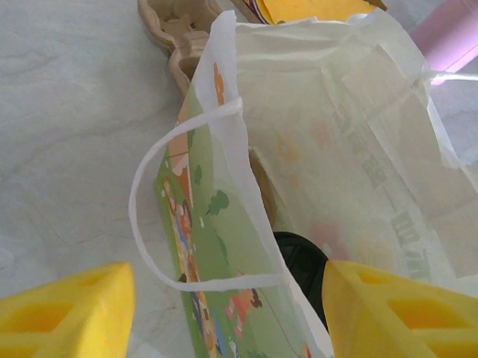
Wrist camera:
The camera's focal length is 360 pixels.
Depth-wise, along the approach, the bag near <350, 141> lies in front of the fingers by 18.3 centimeters.
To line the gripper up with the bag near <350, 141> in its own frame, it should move 9.6 centimeters right and 4.7 centimeters down.
